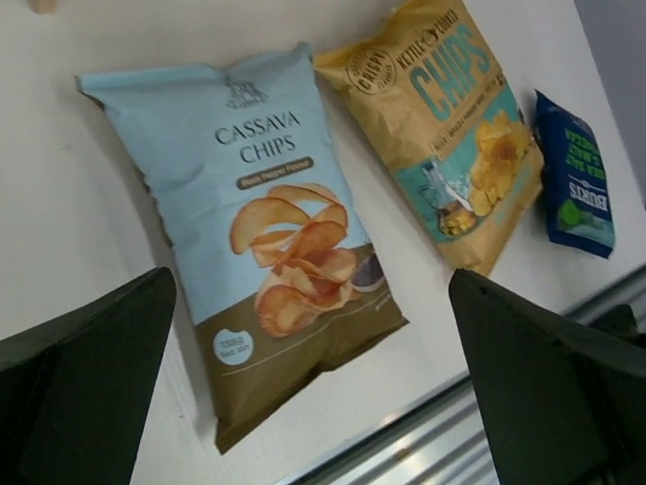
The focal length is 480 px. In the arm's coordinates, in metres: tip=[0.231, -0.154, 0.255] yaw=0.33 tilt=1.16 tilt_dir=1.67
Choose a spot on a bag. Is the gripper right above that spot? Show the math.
Bag: at (230, 146)
Going straight down, the gripper lands at: (166, 308)
Gap right in the image ≈ 0.018 m
Gap up in the image ≈ 0.105 m
Image right, in the arm's axes = (cos(yaw), sin(yaw)) = (cos(0.33), sin(0.33)) = (0.946, 0.324)
Image up, in the arm's axes = (-sin(yaw), cos(yaw)) = (-0.324, 0.946)
Move = gap right × image right + gap up × image up = 0.018 × (0.946, 0.324) + 0.105 × (-0.324, 0.946) = (-0.017, 0.105) m
New position = tip + move = (0.231, -0.154) + (-0.017, 0.105) = (0.214, -0.049) m
Length of the move = √((-0.017)² + 0.105²) = 0.106 m
Lined up (within 0.02 m)? 0.106 ≥ 0.02, so no
